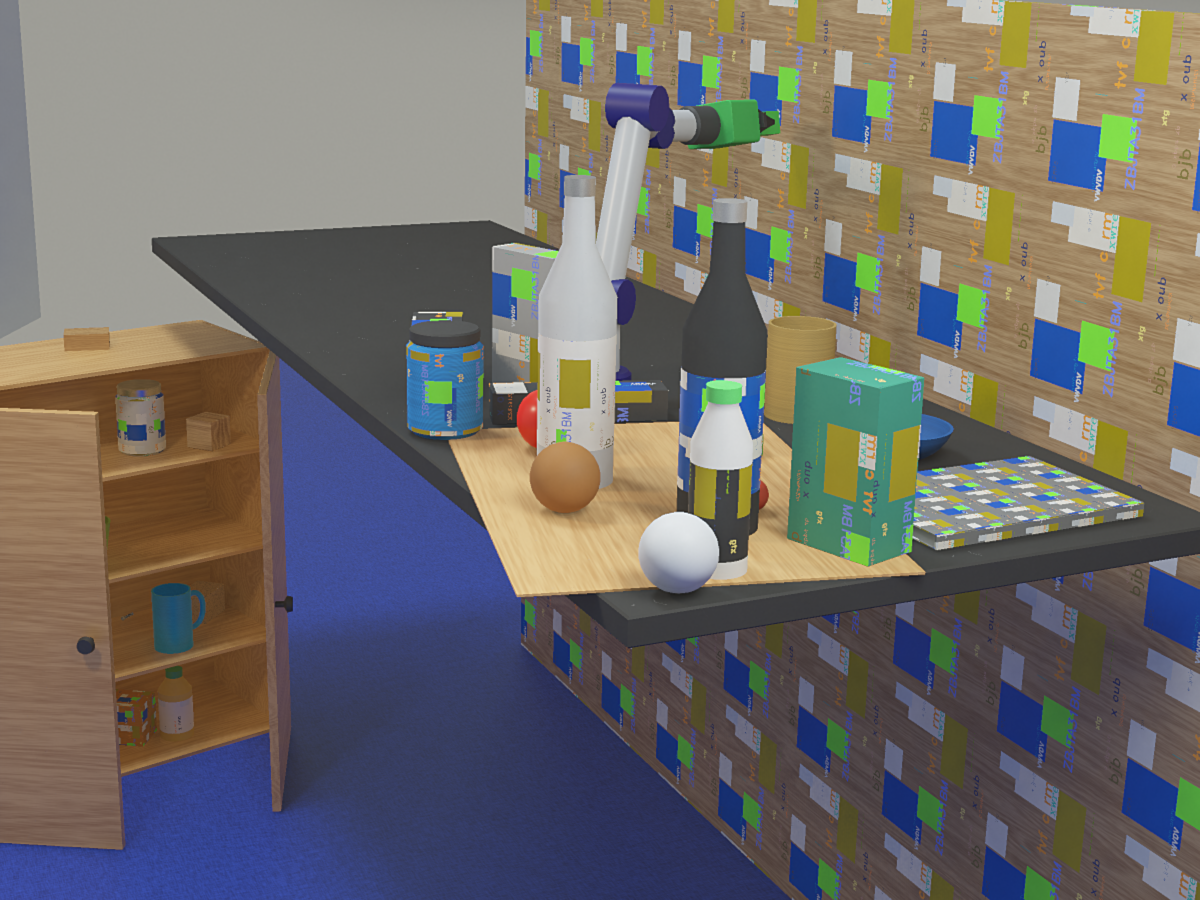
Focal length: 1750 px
The scene depth at the bottle at 578,337 is 1.7 m.
Measured from the camera, the mug at 790,353 sits behind the ball at 565,477 by 0.3 m.
Between the book at 1009,502 and the spot at pixel 262,806, the greater distance from the camera belongs to the spot at pixel 262,806.
